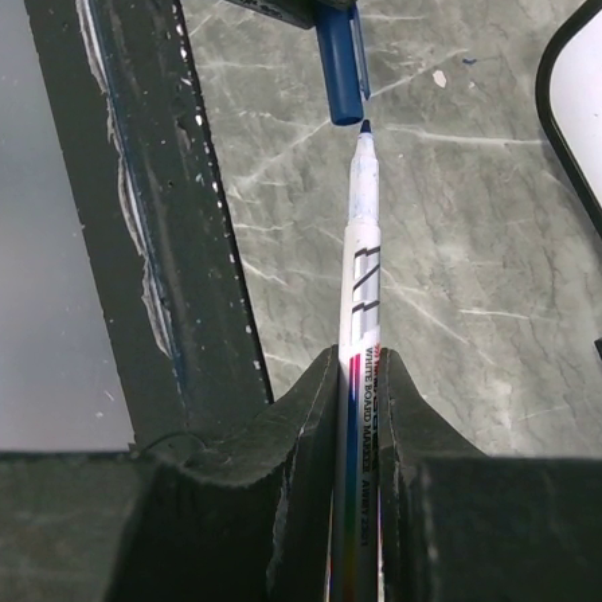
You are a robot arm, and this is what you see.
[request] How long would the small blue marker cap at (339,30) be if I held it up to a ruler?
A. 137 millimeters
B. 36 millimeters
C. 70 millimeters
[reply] B
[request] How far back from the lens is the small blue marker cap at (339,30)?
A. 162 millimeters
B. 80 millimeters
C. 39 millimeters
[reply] A
